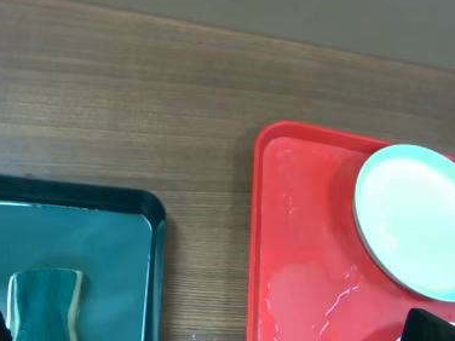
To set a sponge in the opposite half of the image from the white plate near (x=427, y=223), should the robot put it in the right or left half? left
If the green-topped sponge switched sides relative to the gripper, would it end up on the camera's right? yes
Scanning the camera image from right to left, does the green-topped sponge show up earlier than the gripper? no
